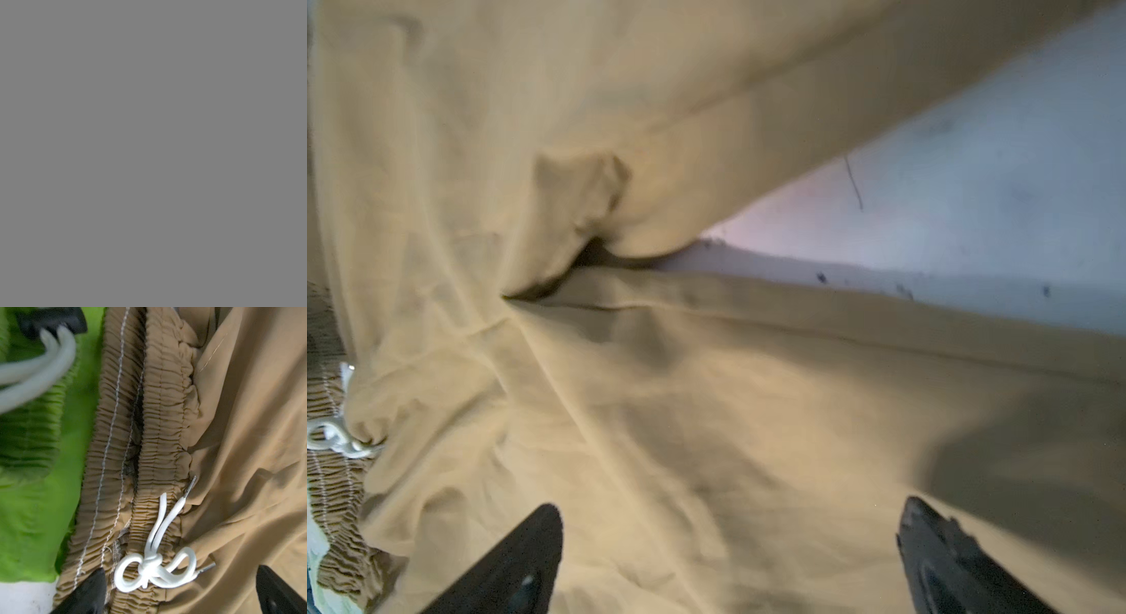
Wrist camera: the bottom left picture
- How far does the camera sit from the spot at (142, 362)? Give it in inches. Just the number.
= 4.8
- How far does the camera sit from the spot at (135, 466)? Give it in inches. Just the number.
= 5.2
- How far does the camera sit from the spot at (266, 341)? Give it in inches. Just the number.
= 5.1
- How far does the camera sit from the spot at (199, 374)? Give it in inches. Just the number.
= 5.1
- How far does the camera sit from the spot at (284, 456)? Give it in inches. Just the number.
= 5.9
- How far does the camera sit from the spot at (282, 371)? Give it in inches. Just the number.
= 5.3
